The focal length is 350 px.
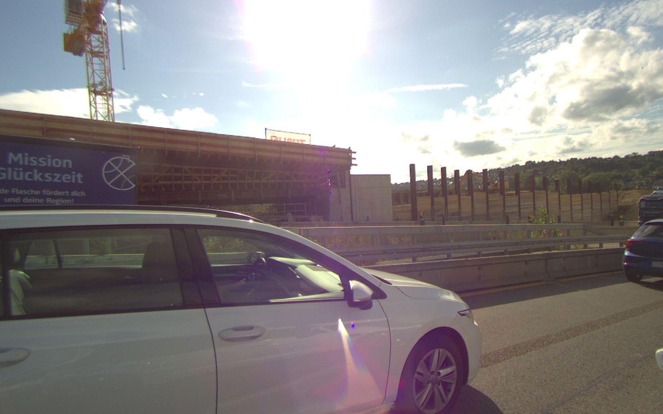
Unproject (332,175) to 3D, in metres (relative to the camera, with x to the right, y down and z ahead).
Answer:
(0.08, -2.63, 30.43)

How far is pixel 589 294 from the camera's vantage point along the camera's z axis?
634 cm

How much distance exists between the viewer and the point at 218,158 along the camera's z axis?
23959 millimetres

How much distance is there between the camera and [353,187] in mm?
28922

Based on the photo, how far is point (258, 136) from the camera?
23.5m

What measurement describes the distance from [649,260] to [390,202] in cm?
2393

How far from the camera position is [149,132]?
20.0 m

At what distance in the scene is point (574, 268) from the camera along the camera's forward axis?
8.56 meters

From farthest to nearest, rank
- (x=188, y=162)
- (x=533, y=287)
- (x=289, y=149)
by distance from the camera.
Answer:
(x=289, y=149)
(x=188, y=162)
(x=533, y=287)

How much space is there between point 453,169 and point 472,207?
4.49 meters

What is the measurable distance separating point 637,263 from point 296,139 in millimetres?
20682

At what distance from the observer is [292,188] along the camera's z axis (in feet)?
90.0

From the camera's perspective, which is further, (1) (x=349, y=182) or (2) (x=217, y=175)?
(1) (x=349, y=182)

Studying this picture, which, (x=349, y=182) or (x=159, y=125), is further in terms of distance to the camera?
(x=349, y=182)

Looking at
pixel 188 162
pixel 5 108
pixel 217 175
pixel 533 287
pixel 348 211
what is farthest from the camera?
pixel 348 211

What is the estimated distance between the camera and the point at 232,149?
2255cm

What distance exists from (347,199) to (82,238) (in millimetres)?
26740

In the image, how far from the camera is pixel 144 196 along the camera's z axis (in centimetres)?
1470

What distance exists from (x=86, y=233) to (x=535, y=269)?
849 cm

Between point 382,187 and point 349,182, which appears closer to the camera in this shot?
point 349,182

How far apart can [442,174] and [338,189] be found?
11.8 meters

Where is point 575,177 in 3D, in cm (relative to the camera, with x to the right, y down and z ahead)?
(3406, -398, 4890)

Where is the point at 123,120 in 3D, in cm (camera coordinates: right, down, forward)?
(-1140, -452, 1931)
